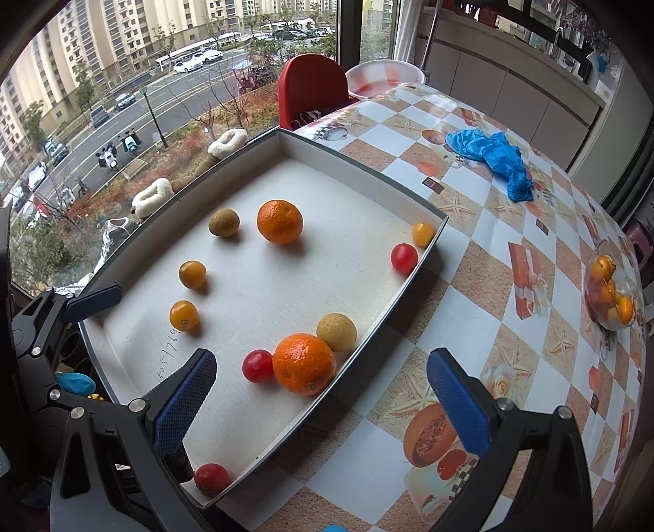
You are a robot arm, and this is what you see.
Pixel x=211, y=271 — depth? 19.7 cm
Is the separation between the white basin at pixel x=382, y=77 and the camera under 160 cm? yes
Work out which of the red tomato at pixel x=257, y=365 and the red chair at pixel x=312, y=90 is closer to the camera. the red tomato
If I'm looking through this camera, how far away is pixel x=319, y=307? 18.6 cm
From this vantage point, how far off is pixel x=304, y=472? 13.3 cm
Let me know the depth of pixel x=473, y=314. 18.6 cm
